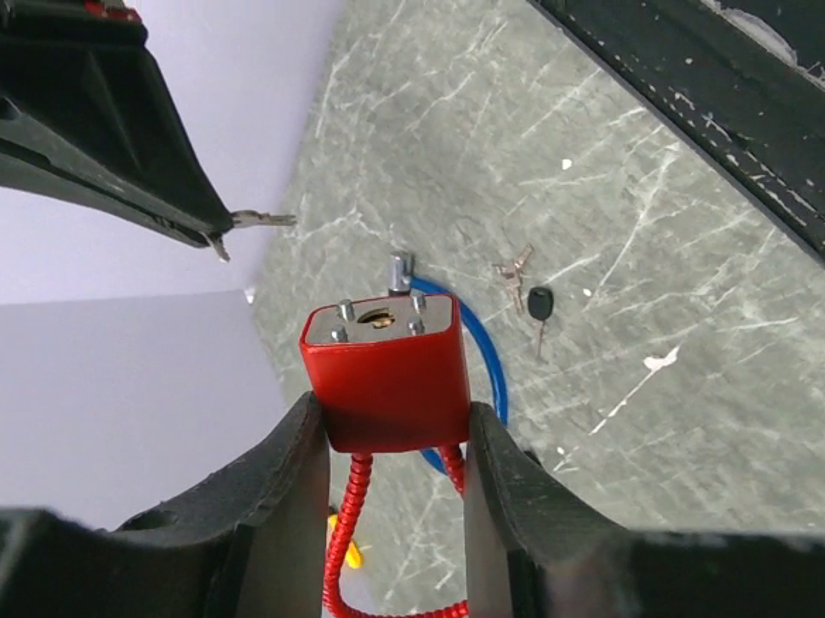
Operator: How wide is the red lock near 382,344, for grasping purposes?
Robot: 0.032 m.
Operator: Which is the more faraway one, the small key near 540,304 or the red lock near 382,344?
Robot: The small key.
